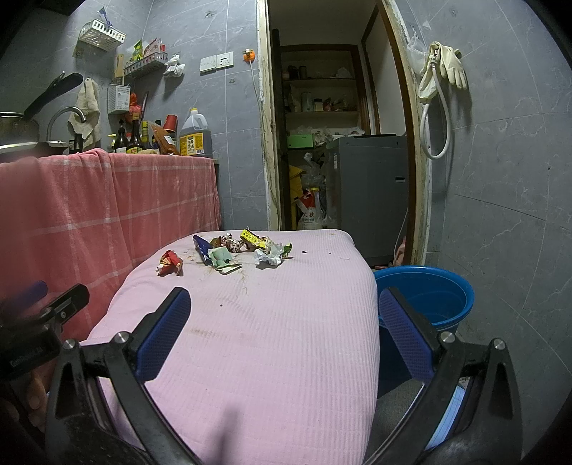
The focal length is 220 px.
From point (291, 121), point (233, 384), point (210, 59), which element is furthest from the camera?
point (291, 121)

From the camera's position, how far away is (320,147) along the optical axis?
181.3cm

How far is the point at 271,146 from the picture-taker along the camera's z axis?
896 mm

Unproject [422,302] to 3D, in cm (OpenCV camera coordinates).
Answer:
(37.1, 19.8, 46.9)

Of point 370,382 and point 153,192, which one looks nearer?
point 370,382

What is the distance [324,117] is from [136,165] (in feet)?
6.58

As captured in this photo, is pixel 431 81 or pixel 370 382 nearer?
pixel 370 382

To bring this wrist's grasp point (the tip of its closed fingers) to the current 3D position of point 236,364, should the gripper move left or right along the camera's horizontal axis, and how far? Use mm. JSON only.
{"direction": "left", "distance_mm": 43}

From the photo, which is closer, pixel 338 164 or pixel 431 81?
pixel 431 81

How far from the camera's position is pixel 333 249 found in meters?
0.41

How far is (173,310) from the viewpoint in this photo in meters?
0.09

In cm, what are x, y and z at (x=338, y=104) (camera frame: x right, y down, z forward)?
(56.8, -124.2, 193.4)

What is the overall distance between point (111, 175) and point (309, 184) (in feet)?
5.64

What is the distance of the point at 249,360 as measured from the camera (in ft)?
0.58

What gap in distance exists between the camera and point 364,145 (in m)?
1.18

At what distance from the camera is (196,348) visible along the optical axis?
0.612 ft

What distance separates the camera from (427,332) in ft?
0.21

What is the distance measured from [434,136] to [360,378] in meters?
1.04

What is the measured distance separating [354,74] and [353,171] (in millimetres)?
1410

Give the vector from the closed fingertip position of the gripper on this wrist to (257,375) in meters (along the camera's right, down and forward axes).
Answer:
(-0.023, 0.093, 0.032)

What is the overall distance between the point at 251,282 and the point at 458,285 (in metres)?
0.45

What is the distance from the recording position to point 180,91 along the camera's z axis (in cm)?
85.0

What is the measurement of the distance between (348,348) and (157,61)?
4.246ft

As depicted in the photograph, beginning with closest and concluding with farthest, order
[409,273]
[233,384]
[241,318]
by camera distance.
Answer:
[233,384]
[241,318]
[409,273]

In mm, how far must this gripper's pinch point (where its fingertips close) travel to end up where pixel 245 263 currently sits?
247

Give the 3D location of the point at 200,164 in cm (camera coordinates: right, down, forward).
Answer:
(-29.5, -22.8, 73.5)

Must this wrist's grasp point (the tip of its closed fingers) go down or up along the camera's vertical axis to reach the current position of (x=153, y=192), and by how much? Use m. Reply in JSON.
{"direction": "up", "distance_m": 0.126}
